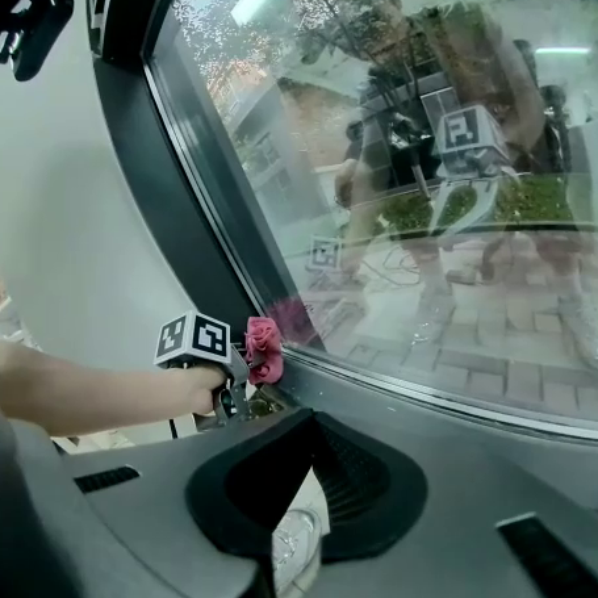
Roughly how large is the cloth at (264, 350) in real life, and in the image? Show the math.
Real span ≈ 12.9 cm
Opposite edges: (264, 317), (264, 384)
Span in pixels = 384 - 317 = 67 px
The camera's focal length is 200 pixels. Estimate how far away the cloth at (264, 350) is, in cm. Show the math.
Depth = focal length · real span / span in pixels = 200 · 12.9 / 67 = 38.5 cm
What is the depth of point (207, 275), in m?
0.330
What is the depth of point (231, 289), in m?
0.363
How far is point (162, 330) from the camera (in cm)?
23.4
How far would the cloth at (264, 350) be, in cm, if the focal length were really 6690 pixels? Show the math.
Depth = focal length · real span / span in pixels = 6690 · 12.9 / 67 = 1288.1 cm
